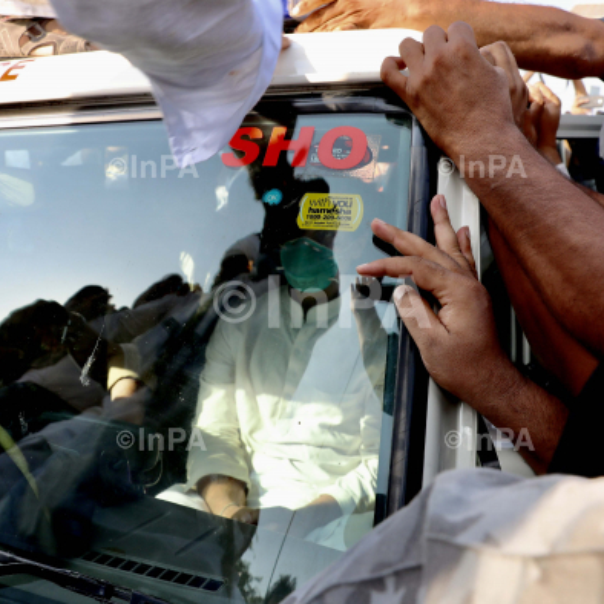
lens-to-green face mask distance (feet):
5.0
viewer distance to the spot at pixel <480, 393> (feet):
4.4
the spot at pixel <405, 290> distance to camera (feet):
4.5
